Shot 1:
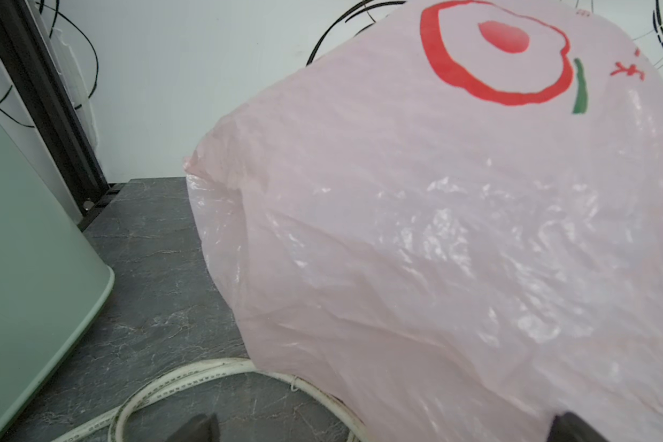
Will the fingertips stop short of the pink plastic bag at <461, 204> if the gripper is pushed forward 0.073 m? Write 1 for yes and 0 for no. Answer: 0
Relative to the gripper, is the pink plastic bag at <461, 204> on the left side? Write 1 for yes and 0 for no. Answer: 0
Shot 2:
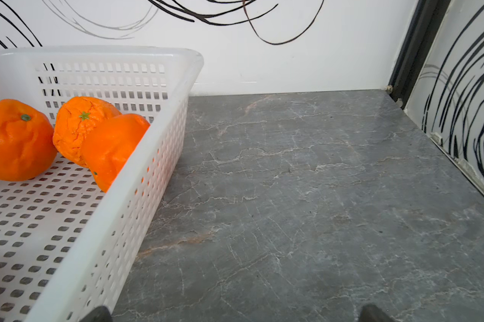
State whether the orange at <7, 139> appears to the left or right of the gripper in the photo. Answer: left
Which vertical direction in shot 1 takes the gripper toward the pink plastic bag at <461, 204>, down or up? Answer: up
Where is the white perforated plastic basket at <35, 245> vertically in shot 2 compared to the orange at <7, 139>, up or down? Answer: down
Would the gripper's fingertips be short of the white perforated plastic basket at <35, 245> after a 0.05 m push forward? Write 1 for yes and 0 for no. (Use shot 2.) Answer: 1
